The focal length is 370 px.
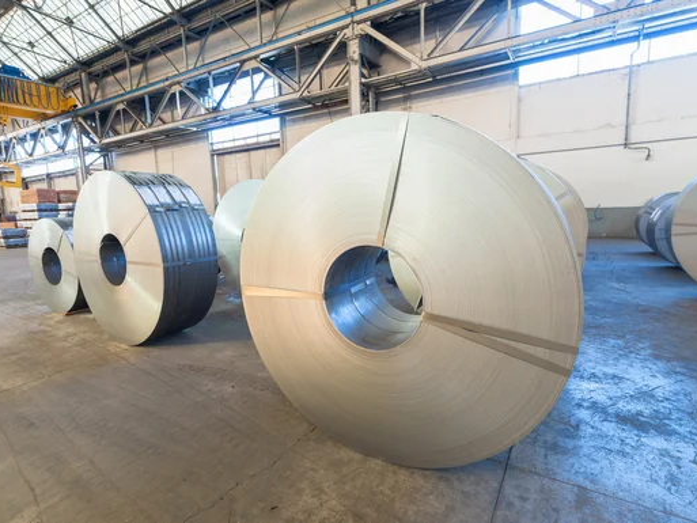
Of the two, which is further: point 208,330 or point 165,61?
point 165,61

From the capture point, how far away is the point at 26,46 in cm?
1251

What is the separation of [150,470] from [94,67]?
1708cm

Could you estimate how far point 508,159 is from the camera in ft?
4.10

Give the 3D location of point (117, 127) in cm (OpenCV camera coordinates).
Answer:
(-972, -564, 1482)

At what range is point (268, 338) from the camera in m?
1.77

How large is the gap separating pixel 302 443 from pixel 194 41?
13087 mm

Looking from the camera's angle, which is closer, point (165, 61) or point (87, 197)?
point (87, 197)

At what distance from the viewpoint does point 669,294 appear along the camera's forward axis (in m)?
4.57

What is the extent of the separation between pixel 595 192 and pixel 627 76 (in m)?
2.40

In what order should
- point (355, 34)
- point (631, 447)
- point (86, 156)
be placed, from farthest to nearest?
1. point (86, 156)
2. point (355, 34)
3. point (631, 447)

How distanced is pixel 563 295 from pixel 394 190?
644mm

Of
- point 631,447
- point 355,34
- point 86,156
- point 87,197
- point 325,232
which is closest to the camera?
point 325,232

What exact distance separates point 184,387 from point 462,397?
194 centimetres

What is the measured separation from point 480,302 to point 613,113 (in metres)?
9.37

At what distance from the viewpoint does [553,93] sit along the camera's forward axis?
8451 mm

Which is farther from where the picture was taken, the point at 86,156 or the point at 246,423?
the point at 86,156

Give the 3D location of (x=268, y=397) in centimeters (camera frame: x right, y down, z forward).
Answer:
(-52, 87, 231)

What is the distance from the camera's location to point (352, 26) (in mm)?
7335

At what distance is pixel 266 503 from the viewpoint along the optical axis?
1471 millimetres

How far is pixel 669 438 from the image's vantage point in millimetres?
1919

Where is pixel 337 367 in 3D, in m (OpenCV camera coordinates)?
(-0.05, 0.46, 1.59)

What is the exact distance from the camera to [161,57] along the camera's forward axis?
12086 mm
